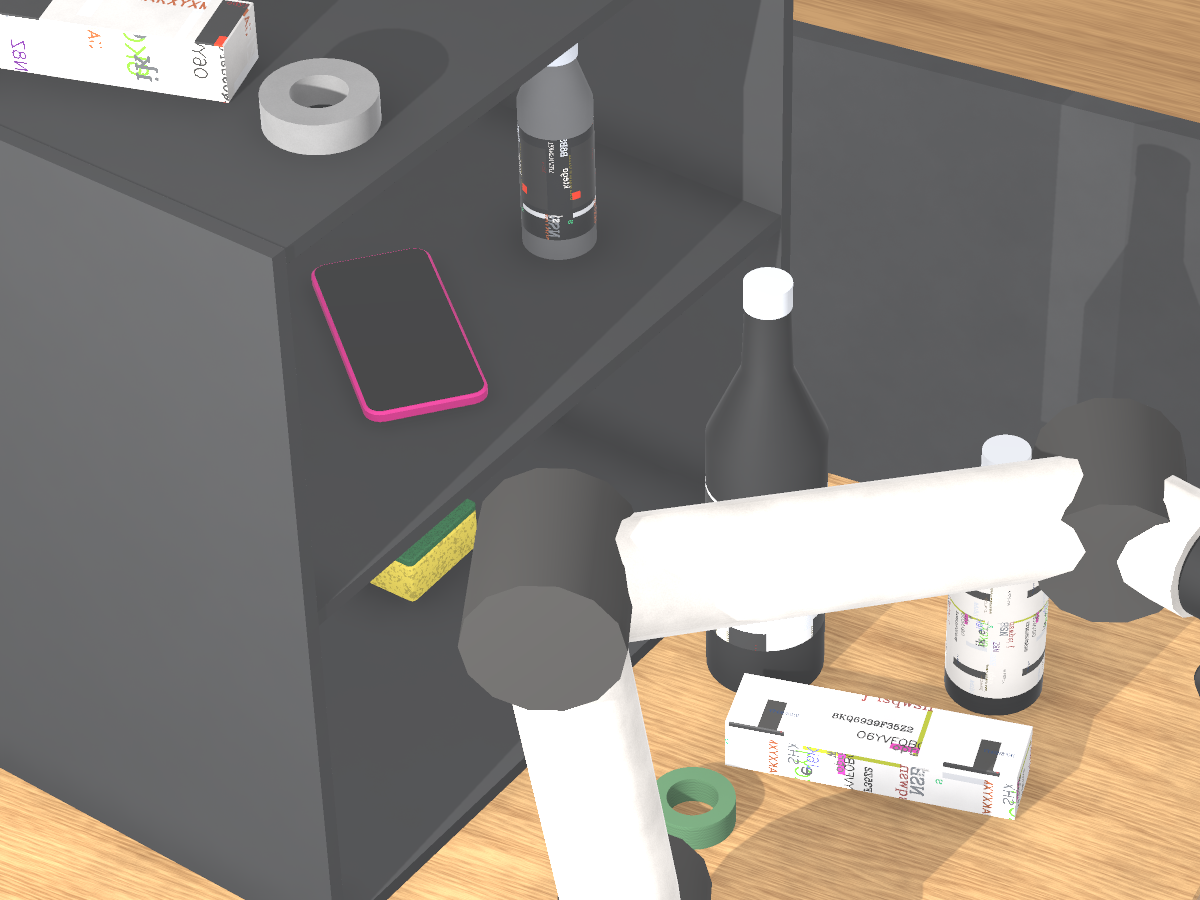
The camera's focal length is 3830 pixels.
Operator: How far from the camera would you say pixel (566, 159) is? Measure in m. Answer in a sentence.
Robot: The estimated depth of pixel (566, 159) from the camera is 2.32 metres.
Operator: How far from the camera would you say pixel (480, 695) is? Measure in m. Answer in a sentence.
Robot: The estimated depth of pixel (480, 695) from the camera is 2.43 metres.
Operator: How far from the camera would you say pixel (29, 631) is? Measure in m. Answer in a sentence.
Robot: The estimated depth of pixel (29, 631) from the camera is 2.29 metres.
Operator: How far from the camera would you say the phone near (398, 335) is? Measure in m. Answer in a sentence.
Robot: The estimated depth of the phone near (398, 335) from the camera is 2.30 metres.
